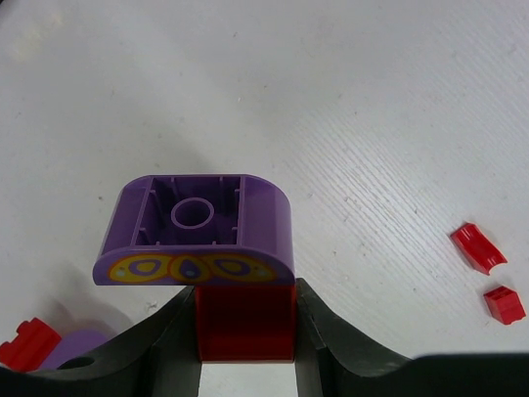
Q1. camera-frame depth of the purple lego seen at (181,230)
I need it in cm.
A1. 11.9

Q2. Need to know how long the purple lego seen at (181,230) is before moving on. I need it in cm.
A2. 5.6

